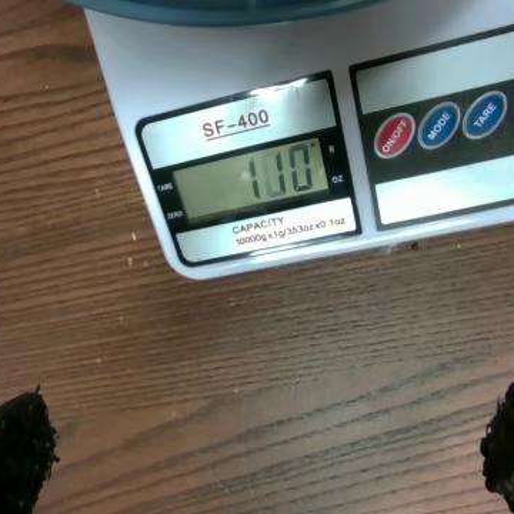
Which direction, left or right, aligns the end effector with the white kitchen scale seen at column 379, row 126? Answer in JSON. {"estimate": "right"}
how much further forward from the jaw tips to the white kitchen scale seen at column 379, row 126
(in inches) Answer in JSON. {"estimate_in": 3.3}
